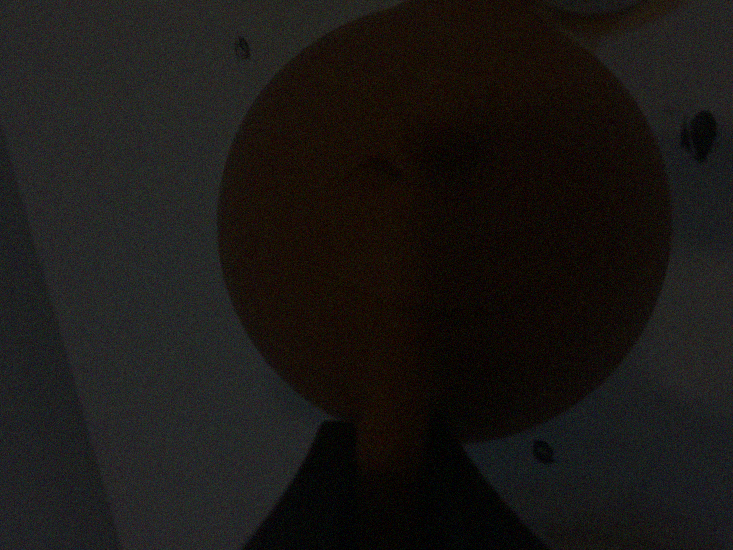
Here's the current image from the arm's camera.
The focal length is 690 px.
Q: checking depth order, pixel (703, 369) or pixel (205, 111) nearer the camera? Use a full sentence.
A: Looking at pixel (703, 369) and pixel (205, 111), what sits nearer the lens is pixel (703, 369).
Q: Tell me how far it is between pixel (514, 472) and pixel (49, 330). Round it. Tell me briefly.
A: Straight-line distance, pixel (514, 472) to pixel (49, 330): 28 centimetres.
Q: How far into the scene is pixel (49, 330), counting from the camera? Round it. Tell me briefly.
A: Pixel (49, 330) appears at a camera distance of 40 centimetres.
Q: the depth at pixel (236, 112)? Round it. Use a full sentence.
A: From where the picture was taken, pixel (236, 112) is about 28 centimetres away.
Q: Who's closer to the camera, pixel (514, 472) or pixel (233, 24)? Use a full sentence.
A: Of pixel (514, 472) and pixel (233, 24), the lower depth value goes to pixel (514, 472).
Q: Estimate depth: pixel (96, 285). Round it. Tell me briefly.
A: By my estimate, pixel (96, 285) is 36 centimetres from the camera.
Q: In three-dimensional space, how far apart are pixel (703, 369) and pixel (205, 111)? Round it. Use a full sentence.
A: A string stretched from pixel (703, 369) to pixel (205, 111) would measure 21 centimetres.
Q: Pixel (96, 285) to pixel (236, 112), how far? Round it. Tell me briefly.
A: distance from pixel (96, 285) to pixel (236, 112) is roughly 14 centimetres
